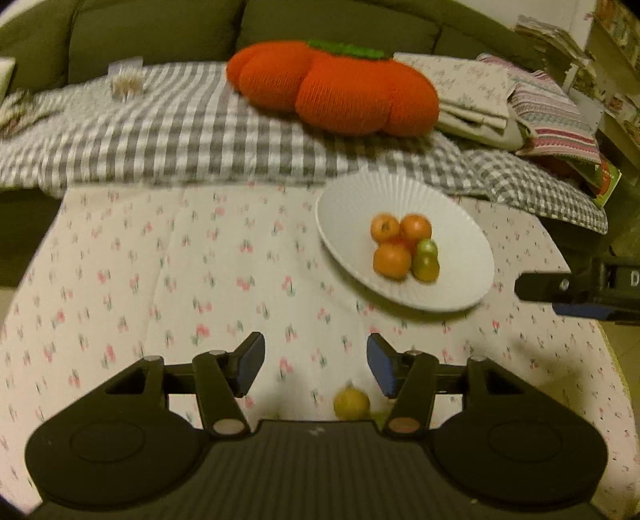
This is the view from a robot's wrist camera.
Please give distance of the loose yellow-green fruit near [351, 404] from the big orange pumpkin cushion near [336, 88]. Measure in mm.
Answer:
I'd say 359mm.
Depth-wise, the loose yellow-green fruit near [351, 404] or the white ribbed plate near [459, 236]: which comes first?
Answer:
The loose yellow-green fruit.
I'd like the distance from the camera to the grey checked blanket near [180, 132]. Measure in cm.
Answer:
It's roughly 34.8cm from the lens.
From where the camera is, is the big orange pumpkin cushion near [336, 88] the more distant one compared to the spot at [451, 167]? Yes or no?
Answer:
no
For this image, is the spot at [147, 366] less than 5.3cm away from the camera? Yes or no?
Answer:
no
